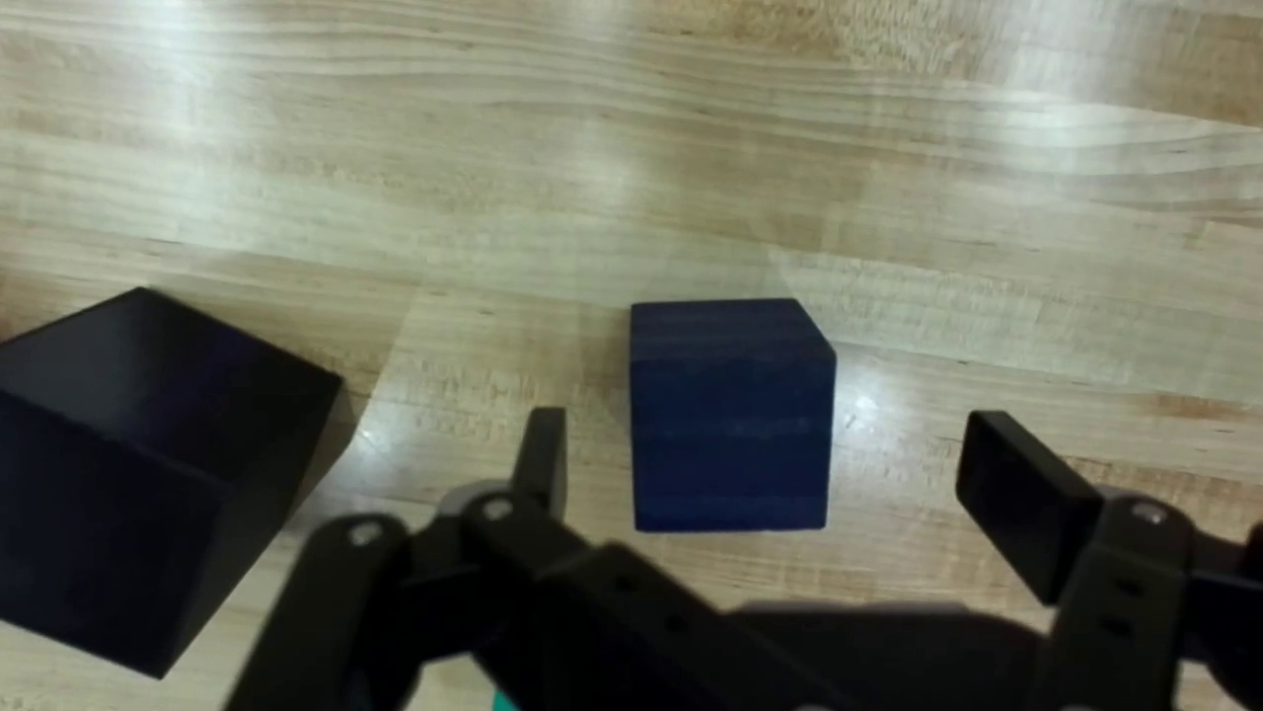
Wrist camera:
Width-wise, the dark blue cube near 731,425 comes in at 5.0 cm.
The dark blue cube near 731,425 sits 18.0 cm from the camera.
